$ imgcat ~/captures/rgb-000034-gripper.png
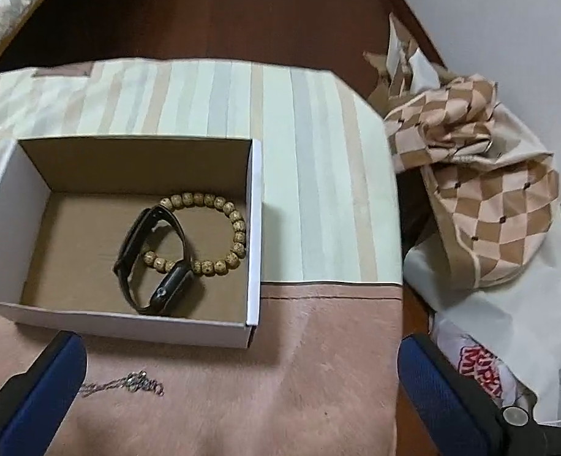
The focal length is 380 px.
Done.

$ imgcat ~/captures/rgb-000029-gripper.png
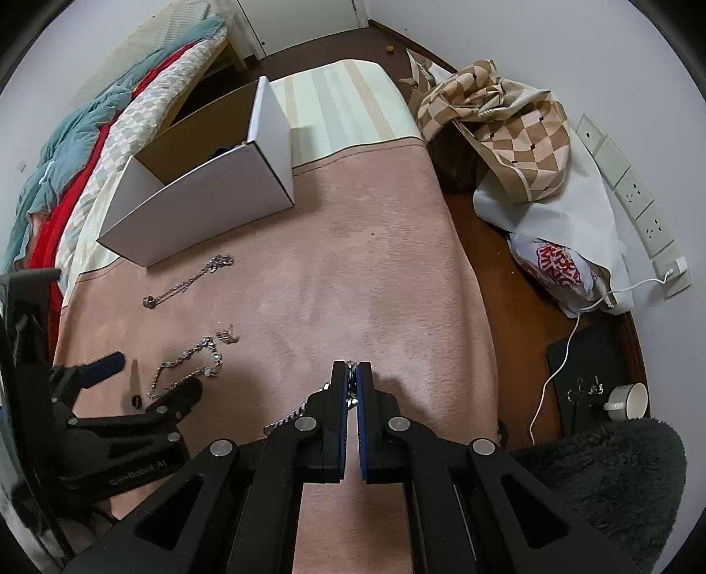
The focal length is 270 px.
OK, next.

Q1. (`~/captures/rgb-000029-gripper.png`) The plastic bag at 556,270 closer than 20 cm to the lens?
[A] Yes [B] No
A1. [B] No

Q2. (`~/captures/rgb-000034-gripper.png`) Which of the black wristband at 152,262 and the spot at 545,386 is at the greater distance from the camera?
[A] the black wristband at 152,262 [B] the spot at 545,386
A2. [B] the spot at 545,386

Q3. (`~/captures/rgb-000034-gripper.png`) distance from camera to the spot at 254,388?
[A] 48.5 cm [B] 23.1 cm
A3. [B] 23.1 cm

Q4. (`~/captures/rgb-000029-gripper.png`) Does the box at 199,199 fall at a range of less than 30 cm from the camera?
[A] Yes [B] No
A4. [A] Yes

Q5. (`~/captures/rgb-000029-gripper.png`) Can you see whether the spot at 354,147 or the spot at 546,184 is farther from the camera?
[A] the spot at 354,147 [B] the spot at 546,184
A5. [B] the spot at 546,184

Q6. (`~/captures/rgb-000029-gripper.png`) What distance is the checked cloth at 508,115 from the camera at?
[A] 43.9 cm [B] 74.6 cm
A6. [A] 43.9 cm

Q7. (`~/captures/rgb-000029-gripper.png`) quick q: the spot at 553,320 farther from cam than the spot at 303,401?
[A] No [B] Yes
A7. [B] Yes

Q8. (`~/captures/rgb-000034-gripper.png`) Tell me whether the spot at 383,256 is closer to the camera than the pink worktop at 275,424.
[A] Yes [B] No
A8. [B] No

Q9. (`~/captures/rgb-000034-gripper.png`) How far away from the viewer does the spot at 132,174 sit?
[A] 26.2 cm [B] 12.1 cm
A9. [A] 26.2 cm

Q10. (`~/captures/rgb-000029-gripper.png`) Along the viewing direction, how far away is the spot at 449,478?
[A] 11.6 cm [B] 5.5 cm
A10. [B] 5.5 cm

